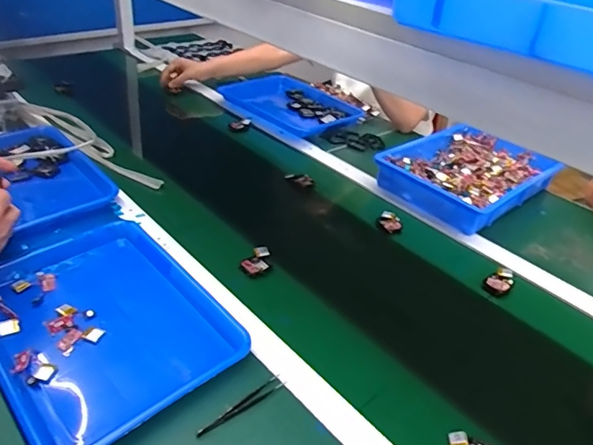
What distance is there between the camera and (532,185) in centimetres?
90.6

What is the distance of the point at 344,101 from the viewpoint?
121.0cm

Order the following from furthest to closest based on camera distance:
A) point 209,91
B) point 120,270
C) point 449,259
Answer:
1. point 209,91
2. point 449,259
3. point 120,270

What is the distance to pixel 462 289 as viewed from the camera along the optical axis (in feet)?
2.485

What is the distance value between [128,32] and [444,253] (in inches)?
47.20

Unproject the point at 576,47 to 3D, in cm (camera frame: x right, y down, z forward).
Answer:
(14.9, -9.4, 25.6)

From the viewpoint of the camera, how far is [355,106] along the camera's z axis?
1195 mm

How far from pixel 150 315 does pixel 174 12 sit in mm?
1684

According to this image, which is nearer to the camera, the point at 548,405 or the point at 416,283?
the point at 416,283

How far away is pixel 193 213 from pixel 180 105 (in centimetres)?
46.3

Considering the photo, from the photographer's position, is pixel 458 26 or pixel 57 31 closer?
pixel 458 26

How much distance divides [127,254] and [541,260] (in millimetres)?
670

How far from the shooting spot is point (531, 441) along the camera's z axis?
3.201 ft

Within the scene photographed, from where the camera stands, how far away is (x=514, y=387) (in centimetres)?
98.8

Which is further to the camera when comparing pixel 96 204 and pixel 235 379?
pixel 96 204

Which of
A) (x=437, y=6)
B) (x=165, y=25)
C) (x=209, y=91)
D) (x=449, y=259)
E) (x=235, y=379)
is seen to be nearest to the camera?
(x=437, y=6)

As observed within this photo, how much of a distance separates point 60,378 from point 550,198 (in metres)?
0.938

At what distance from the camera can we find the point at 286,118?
3.693 feet

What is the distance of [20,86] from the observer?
0.939 meters

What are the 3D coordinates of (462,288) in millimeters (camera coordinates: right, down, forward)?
(260, 103, 757)

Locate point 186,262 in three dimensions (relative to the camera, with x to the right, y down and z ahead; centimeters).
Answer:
(-16.6, 6.0, 72.4)

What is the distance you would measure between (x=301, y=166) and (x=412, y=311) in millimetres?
538

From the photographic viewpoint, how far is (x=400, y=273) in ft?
2.671
